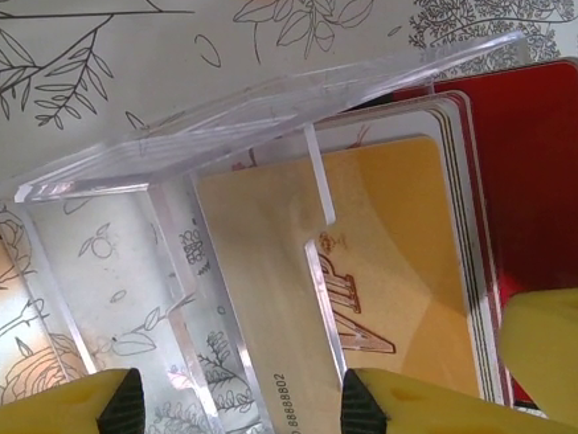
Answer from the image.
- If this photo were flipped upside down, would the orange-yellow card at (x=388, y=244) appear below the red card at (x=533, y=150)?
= no
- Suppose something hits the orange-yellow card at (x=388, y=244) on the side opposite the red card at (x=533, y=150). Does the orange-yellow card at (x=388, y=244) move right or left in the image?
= right
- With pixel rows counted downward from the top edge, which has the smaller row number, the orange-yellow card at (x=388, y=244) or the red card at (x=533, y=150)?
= the red card
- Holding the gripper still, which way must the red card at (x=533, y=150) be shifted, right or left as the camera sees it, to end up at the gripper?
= left
